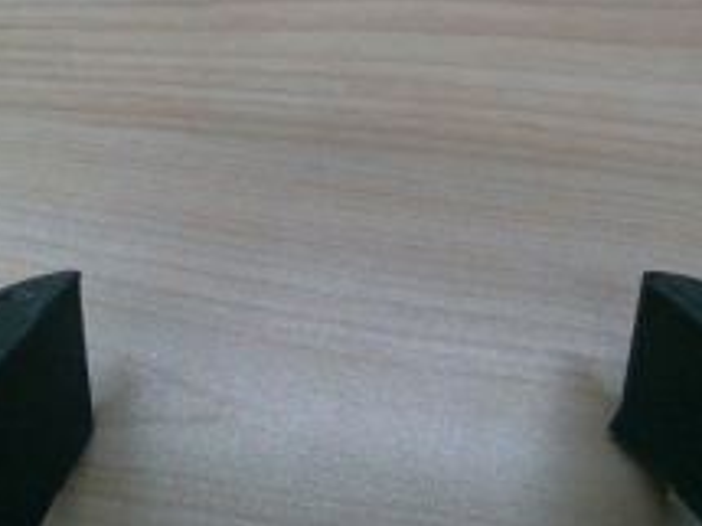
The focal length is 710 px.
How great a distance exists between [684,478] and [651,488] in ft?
0.077

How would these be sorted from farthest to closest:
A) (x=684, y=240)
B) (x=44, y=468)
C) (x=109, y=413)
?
(x=684, y=240) → (x=109, y=413) → (x=44, y=468)

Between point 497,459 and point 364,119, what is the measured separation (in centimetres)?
6.5

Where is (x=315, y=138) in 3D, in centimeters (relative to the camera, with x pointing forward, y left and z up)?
(13.0, 0.7, 2.3)

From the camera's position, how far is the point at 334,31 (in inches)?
5.64

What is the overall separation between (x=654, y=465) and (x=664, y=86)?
78 mm

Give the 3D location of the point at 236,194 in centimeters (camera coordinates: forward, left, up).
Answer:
(12.3, 2.0, 1.2)

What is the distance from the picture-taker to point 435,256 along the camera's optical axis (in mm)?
119

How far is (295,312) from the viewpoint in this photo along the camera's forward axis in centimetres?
11.3

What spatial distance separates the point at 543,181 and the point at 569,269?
0.70 inches

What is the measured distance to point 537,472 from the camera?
103 millimetres

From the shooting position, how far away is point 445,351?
11.1 centimetres

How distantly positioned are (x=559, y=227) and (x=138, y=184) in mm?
73

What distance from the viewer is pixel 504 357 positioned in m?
0.111

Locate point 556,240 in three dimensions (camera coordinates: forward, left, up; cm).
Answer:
(12.2, -3.4, 0.4)

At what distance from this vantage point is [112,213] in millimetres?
119

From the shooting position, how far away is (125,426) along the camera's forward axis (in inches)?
4.02

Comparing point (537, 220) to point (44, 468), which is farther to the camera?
point (537, 220)

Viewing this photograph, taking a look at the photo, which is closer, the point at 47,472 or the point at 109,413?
the point at 47,472

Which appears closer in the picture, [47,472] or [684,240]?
[47,472]

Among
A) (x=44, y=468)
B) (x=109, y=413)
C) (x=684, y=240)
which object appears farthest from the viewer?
(x=684, y=240)

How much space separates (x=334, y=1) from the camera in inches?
5.80
